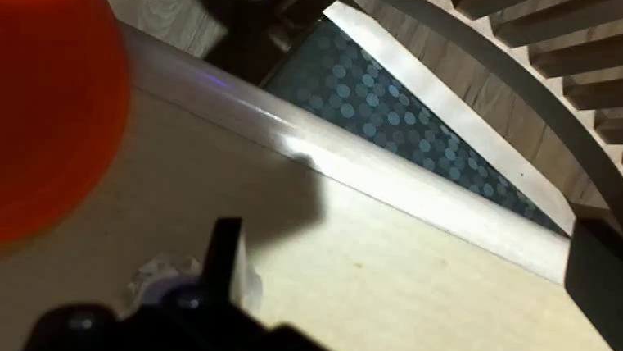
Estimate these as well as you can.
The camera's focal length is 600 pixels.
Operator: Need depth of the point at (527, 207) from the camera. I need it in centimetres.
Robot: About 71.7 centimetres.
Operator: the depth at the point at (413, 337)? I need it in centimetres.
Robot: 33.7 centimetres from the camera.
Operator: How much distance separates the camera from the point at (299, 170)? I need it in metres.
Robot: Close to 0.311 metres.
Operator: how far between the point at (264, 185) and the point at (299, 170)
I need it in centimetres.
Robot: roughly 2.0 centimetres
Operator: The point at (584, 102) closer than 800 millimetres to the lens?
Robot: Yes
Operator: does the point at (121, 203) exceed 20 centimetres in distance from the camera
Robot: Yes
